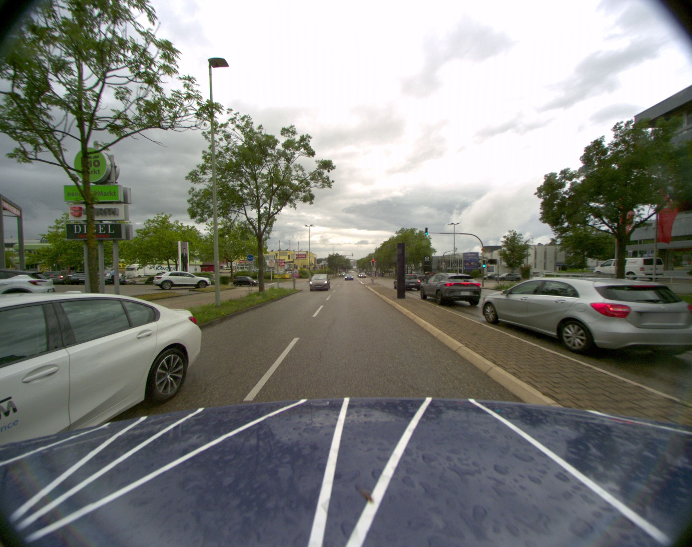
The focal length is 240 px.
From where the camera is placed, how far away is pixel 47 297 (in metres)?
10.5

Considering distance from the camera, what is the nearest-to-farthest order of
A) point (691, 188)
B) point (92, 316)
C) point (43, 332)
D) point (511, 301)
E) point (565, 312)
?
point (43, 332)
point (92, 316)
point (565, 312)
point (511, 301)
point (691, 188)

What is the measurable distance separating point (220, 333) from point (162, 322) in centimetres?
429

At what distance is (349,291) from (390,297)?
25.8ft

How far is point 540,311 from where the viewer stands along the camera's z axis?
17.5 ft

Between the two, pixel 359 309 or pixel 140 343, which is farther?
pixel 359 309

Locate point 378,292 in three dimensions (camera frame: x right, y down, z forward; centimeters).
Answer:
(235, 123, 1840)

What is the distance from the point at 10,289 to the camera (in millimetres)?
9616

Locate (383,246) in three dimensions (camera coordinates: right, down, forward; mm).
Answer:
(11826, -9677, 79585)

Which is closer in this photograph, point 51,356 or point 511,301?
point 51,356

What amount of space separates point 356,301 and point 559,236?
15.0m

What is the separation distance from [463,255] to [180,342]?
69800 millimetres

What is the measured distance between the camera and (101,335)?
3.13m

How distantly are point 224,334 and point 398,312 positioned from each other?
6.27 meters

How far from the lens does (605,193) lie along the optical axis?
461 inches

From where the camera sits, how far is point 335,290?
23.1 meters

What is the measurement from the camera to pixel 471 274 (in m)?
57.3

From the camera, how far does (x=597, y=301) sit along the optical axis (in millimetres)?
4308

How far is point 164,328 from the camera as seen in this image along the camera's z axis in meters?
3.30

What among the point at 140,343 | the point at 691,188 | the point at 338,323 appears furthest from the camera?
the point at 691,188

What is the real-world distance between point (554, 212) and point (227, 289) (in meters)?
25.7

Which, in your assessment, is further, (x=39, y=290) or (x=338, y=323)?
(x=39, y=290)

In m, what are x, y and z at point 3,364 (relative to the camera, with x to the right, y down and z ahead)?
(-2.80, 0.72, 1.98)
